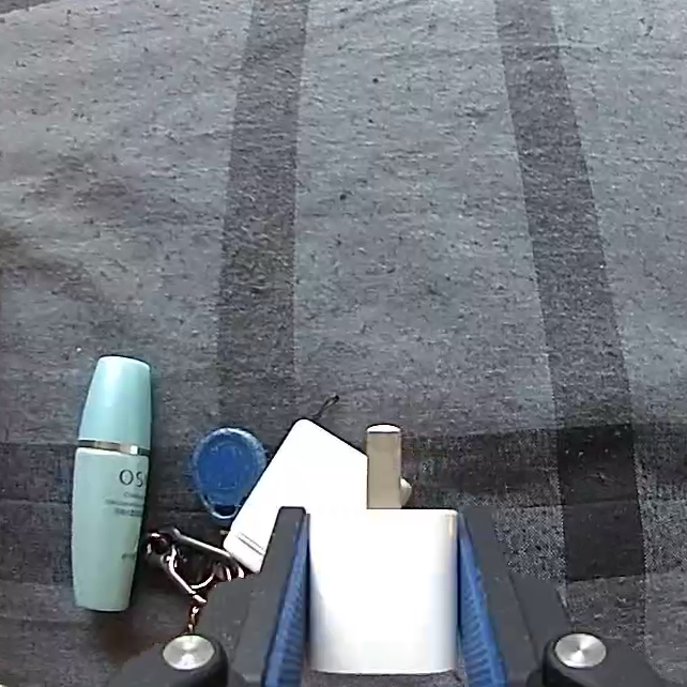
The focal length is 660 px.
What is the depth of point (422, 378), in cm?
22.4
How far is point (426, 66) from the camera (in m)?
0.265
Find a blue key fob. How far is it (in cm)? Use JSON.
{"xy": [226, 467], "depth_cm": 21.5}
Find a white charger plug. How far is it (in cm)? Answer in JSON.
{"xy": [386, 595], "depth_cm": 10.6}
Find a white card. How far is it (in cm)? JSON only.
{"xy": [290, 488], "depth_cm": 19.8}
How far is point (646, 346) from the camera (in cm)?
22.4
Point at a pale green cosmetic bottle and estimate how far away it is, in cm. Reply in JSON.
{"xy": [113, 483], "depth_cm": 19.9}
